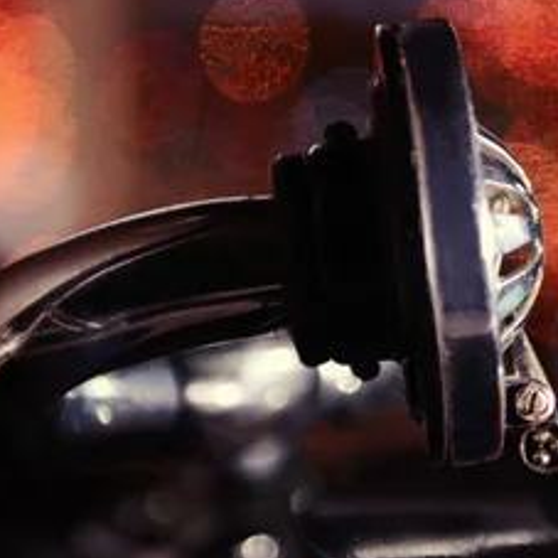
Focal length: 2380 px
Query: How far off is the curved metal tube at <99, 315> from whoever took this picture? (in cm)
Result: 33.4 cm
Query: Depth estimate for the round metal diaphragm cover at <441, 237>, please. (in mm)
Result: 316 mm
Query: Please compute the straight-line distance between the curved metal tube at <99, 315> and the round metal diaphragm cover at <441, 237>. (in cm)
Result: 5.4 cm
